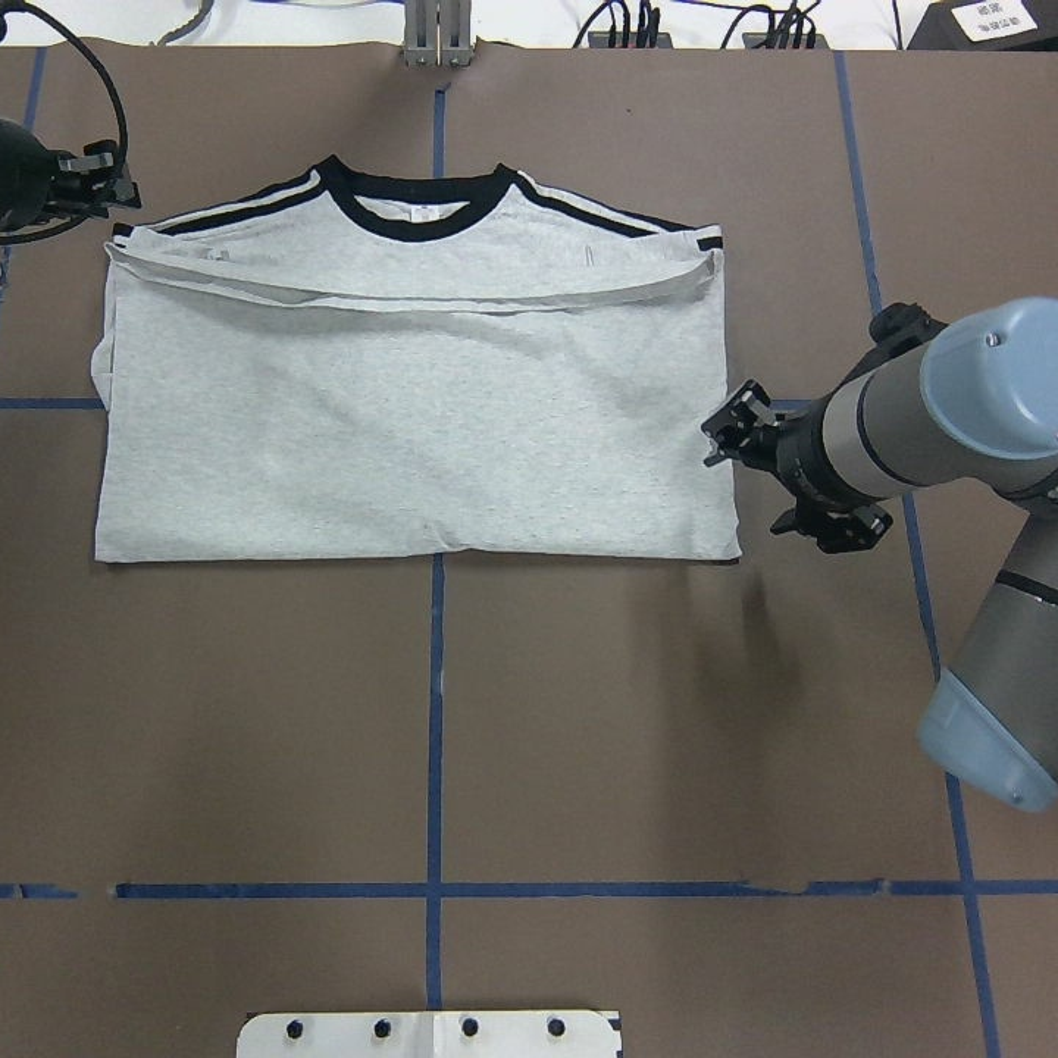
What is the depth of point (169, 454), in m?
0.865
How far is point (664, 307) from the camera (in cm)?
92.8
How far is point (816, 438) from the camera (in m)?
0.642
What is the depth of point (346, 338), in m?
0.918
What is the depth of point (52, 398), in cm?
89.5
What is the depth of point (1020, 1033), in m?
0.732
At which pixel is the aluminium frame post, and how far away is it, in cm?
(438, 33), 99.1 cm
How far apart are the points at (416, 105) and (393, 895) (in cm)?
73.7
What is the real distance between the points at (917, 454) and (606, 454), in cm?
34.3
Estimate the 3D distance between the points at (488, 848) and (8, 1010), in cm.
35.8
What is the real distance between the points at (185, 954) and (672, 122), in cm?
86.3
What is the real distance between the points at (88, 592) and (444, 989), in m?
0.413
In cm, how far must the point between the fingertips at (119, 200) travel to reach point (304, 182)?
21.1
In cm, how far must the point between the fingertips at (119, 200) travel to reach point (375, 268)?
22.6
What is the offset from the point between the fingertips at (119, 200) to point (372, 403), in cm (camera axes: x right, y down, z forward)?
19.5, 15.3, 7.1
